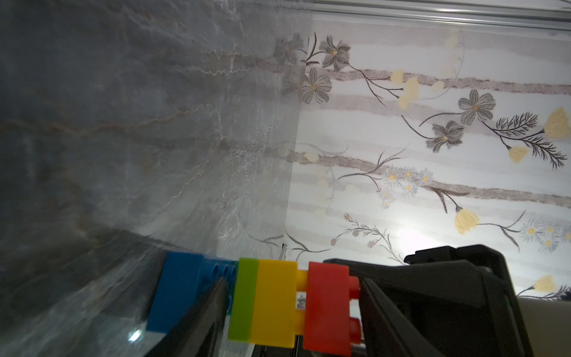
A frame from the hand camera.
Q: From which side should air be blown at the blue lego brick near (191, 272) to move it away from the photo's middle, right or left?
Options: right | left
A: right
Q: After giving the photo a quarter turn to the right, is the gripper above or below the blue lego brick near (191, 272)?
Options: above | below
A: below
